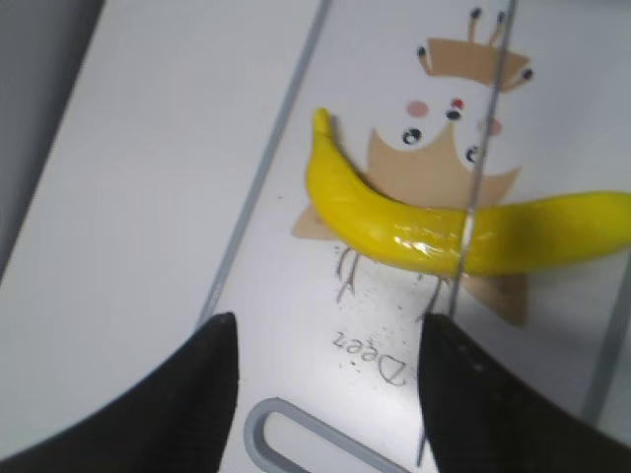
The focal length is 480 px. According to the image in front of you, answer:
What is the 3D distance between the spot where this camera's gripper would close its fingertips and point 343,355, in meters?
0.166

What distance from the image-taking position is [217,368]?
0.329 feet

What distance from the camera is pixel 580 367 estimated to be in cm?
24.4

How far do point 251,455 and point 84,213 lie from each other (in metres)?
0.213

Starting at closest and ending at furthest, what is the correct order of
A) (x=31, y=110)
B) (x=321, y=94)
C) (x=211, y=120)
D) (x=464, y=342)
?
(x=464, y=342) < (x=321, y=94) < (x=211, y=120) < (x=31, y=110)

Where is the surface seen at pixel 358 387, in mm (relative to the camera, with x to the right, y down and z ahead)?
(22, 93, 274)

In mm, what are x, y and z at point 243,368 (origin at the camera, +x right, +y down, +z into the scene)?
(-47, 89, 297)

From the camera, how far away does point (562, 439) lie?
6.9 centimetres

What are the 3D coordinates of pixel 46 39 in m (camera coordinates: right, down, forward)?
(-0.213, -0.143, 0.381)

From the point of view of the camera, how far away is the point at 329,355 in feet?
0.927

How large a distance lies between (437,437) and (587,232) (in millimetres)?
163

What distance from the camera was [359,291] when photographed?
28.4cm

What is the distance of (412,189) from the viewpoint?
0.941 feet

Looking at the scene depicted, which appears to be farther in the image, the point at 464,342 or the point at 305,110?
the point at 305,110

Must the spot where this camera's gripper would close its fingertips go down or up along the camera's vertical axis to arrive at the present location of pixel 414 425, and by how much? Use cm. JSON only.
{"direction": "down", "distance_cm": 7.6}

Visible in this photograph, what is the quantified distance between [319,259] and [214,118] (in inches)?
5.14

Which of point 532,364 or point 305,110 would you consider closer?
point 532,364

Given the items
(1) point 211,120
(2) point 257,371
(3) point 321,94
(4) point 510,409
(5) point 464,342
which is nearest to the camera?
(4) point 510,409

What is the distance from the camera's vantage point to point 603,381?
9.46 inches

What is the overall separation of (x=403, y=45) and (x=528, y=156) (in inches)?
4.10

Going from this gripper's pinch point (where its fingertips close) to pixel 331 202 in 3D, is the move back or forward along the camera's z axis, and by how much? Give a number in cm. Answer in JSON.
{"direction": "forward", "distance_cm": 14.5}

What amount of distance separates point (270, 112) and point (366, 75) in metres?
0.068

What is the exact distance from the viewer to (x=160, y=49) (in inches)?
14.52

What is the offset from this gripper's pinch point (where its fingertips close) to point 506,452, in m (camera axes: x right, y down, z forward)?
(0.024, 0.000, -0.051)

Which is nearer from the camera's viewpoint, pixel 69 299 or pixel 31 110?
pixel 69 299

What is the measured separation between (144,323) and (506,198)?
0.245 metres

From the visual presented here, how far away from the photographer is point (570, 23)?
0.277 meters
